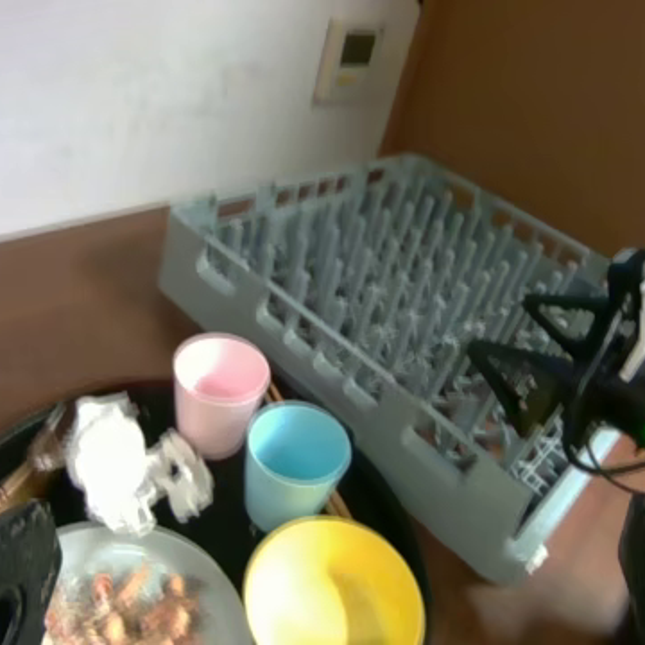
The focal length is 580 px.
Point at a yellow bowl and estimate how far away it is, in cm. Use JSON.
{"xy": [332, 593], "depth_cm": 42.5}
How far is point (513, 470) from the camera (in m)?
0.48
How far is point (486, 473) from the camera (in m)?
0.45
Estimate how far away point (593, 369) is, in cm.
39.8
